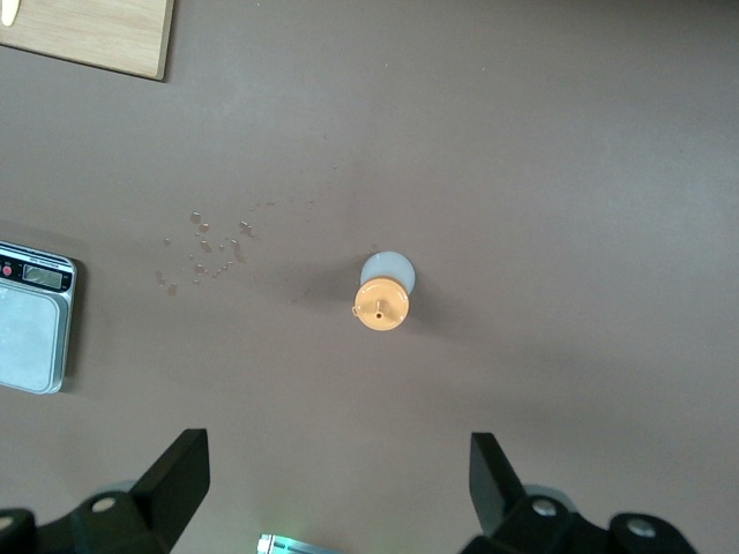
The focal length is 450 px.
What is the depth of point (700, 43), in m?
0.521
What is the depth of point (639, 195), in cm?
55.5
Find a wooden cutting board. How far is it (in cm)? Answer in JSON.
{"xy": [121, 35], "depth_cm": 55.3}
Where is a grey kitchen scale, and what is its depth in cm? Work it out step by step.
Pixel: (37, 279)
Endpoints: (38, 251), (38, 392)
Size in the image = 392 - 251 = 141 px
Real size: about 20.0 cm
Distance = focal length * real size / size in the image = 450 * 20.0 / 141 = 63.8 cm
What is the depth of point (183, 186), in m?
0.596
